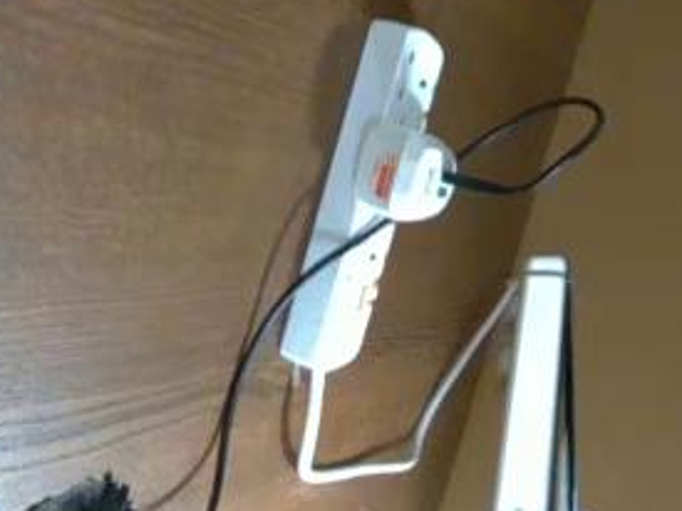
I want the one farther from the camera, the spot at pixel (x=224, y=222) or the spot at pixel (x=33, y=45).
Between the spot at pixel (x=224, y=222) and the spot at pixel (x=33, y=45), the more distant from the lens is the spot at pixel (x=224, y=222).
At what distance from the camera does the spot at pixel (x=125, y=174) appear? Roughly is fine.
The spot at pixel (x=125, y=174) has a depth from the camera of 35 cm.
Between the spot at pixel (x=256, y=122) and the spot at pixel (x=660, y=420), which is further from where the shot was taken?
Of the two, the spot at pixel (x=660, y=420) and the spot at pixel (x=256, y=122), the farther is the spot at pixel (x=660, y=420).
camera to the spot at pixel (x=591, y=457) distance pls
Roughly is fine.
The z-distance from the camera to the spot at pixel (x=591, y=457) is 79 cm.
